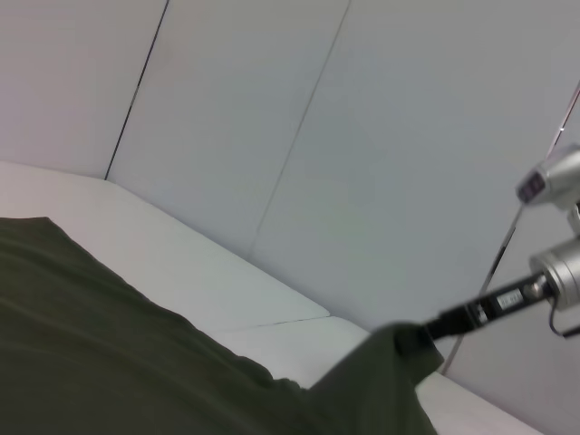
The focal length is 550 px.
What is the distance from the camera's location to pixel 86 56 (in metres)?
0.98

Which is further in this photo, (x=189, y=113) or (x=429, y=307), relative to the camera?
(x=189, y=113)

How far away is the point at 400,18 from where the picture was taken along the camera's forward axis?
856 millimetres

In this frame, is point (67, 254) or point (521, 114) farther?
point (521, 114)

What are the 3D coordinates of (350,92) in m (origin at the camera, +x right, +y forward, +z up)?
(0.106, 0.890, 0.207)

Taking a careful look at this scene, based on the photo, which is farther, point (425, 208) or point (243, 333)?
point (425, 208)

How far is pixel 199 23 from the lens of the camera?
1035 millimetres

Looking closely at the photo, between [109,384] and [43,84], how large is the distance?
68.1cm

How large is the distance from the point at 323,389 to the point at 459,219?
1.279 feet

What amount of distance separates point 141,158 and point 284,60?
345mm

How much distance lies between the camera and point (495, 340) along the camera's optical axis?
757mm

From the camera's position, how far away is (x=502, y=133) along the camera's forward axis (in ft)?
2.54

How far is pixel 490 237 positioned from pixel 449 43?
11.46 inches

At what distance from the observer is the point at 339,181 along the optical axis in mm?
890

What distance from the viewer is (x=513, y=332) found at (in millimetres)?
747

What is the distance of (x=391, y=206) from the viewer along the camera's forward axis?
845mm

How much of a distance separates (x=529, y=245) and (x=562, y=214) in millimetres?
57

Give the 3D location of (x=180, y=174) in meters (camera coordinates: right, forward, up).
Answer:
(-0.195, 1.042, 0.088)

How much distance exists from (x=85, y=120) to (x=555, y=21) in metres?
0.79

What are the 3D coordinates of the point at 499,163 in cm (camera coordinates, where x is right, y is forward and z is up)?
(30.0, 77.5, 8.0)

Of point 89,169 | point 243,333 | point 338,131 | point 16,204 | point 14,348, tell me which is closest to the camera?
point 14,348

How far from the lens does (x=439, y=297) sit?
79.9 centimetres

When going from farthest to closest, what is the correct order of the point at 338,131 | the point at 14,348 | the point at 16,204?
1. the point at 338,131
2. the point at 16,204
3. the point at 14,348
